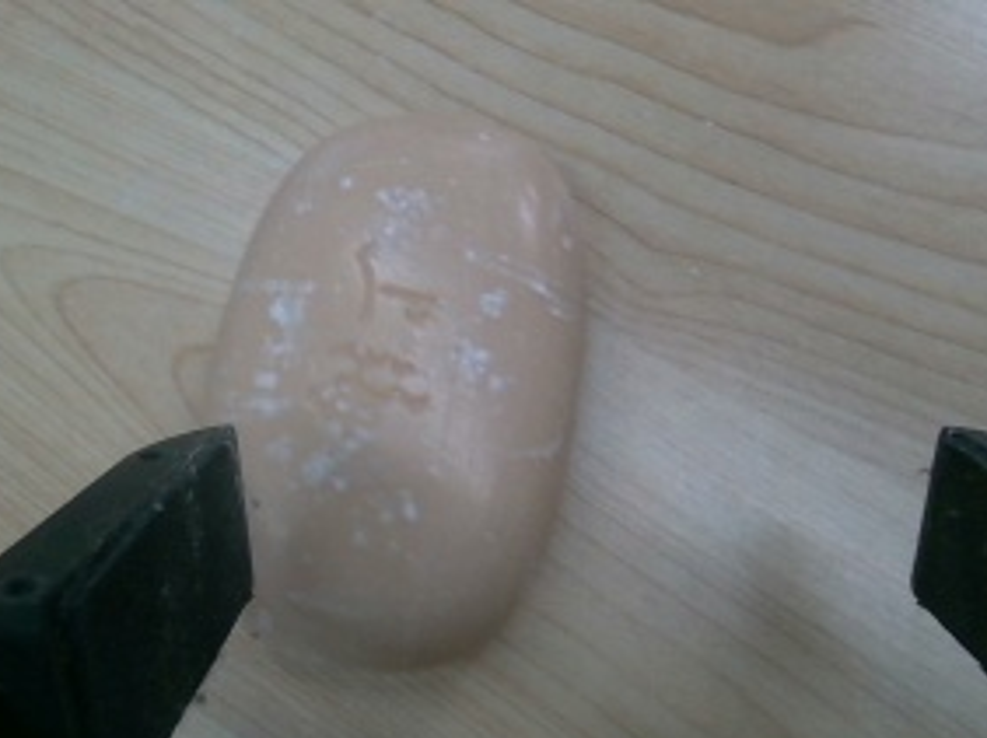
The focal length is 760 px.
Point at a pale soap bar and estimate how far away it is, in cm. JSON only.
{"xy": [400, 358], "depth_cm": 10.8}
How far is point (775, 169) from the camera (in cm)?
14.4
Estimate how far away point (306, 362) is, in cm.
10.9
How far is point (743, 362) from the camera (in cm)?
13.4
